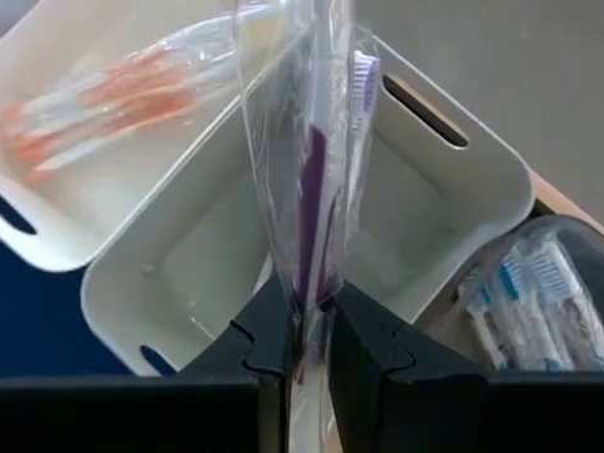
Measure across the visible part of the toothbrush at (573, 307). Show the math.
Physical size ≈ 2.1 cm
Endpoints: (550, 320), (590, 298)
Size in the image = √((590 - 550)² + (320 - 298)²) = 46 px
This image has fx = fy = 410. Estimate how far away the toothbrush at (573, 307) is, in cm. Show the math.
Distance = focal length · physical size / size in the image = 410 · 2.1 / 46 = 18.7 cm
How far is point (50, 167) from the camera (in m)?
0.253
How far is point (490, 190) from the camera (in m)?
0.214
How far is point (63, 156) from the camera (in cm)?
24.7
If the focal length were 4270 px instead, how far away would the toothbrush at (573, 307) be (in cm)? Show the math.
Distance = focal length · physical size / size in the image = 4270 · 2.1 / 46 = 194.9 cm
